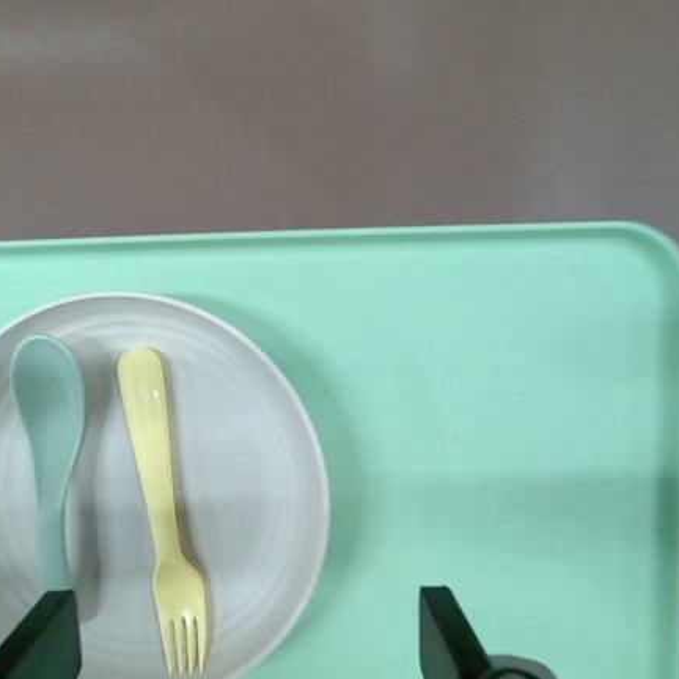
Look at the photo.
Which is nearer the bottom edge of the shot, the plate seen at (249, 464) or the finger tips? The finger tips
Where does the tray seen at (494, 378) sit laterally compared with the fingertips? Right by 11 cm
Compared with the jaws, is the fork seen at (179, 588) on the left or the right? Left
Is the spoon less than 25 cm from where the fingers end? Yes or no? Yes
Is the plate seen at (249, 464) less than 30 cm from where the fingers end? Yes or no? Yes
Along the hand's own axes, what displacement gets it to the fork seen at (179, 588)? Left by 4 cm, down by 6 cm and forward by 13 cm
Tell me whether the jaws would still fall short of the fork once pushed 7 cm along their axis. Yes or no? Yes
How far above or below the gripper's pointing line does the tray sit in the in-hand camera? Up by 5 cm
